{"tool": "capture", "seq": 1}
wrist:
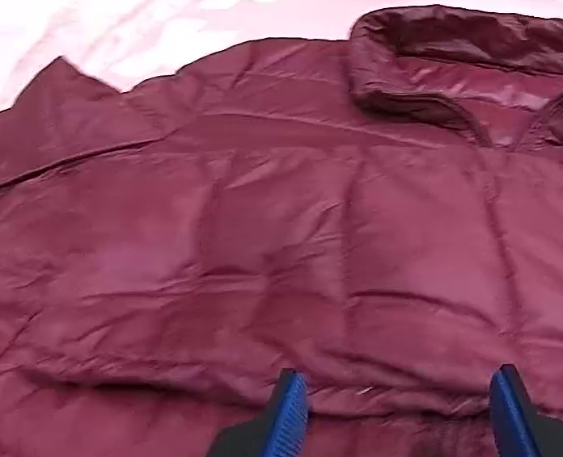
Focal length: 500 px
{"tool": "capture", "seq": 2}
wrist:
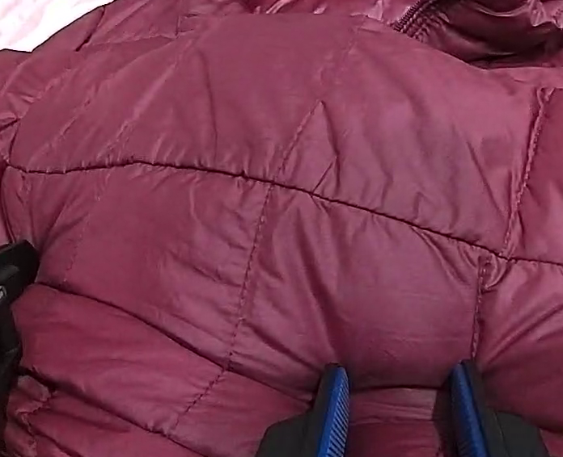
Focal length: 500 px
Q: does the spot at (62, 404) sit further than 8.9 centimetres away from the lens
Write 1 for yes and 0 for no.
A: 1
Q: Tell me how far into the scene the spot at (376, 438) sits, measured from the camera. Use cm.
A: 10.7 centimetres.
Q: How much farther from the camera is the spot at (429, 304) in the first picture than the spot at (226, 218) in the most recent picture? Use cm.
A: 3.1 centimetres.
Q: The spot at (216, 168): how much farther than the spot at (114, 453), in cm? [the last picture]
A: 2.9 centimetres.
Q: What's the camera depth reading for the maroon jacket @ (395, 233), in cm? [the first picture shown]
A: 19.2 centimetres.
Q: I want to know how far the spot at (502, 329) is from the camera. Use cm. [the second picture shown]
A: 10.6 centimetres.
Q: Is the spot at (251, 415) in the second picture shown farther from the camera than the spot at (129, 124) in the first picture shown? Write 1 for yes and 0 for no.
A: 0
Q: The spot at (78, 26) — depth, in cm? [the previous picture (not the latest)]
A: 47.5 centimetres.
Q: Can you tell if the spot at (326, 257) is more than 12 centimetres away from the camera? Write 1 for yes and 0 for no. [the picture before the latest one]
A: 1
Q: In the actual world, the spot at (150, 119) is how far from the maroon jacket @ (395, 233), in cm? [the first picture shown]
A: 19.6 centimetres.
